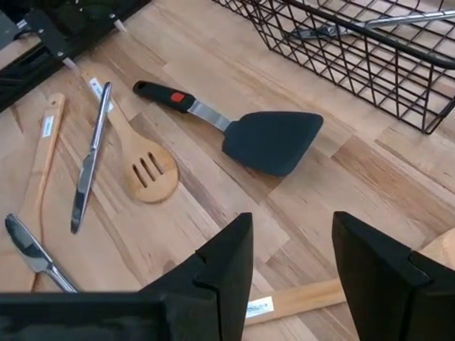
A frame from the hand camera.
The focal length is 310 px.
<question>Is it wrong to say the smaller slotted wooden spatula located at (147, 165) isn't to the left of the black flat-headed turner located at (261, 134)?</question>
<answer>Yes</answer>
<question>Once the picture is given a quarter turn to the right, is the black flat-headed turner located at (261, 134) positioned higher or lower than the silver table knife located at (88, 161)?</question>
<answer>Lower</answer>
<question>If a right-to-left scan line sweeps across the photo, does it pass the gripper after or before the smaller slotted wooden spatula located at (147, 165)?</question>
<answer>Before</answer>
<question>If a wipe transition reveals the image starting from the right edge, is the gripper revealed before or after the silver table knife located at (88, 161)?</question>
<answer>Before</answer>
